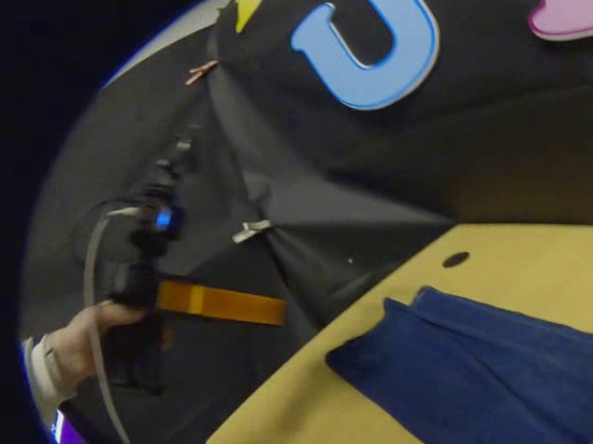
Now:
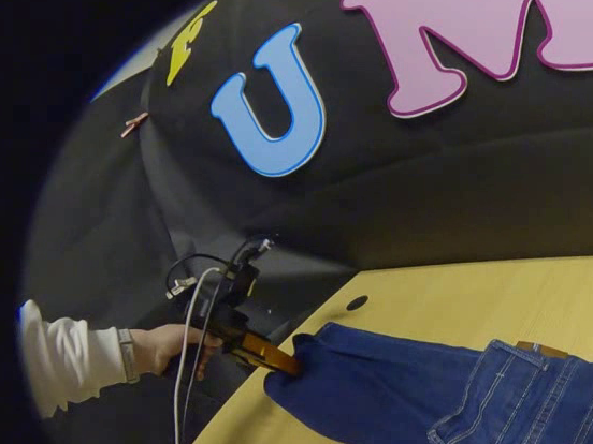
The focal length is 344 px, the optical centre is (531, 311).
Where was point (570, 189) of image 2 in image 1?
out of view
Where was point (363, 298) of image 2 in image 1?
[463, 255]
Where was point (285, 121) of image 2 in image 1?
[384, 46]
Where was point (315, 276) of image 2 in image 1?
[404, 225]
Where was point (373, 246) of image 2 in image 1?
[480, 195]
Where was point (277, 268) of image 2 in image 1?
[361, 214]
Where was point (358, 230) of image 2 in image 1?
[467, 175]
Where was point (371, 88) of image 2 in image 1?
[505, 3]
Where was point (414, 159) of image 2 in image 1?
[558, 91]
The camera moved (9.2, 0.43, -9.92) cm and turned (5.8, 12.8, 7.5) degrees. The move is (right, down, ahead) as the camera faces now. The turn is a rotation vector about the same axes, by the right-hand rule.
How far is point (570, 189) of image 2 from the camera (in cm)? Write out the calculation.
Same point in image 1: out of view, so can't triangulate
Estimated depth ≈ 43.8 cm
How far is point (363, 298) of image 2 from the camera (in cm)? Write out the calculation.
Same point in image 1: (463, 255)
Lens distortion: too large to triangulate
Estimated depth ≈ 67.3 cm
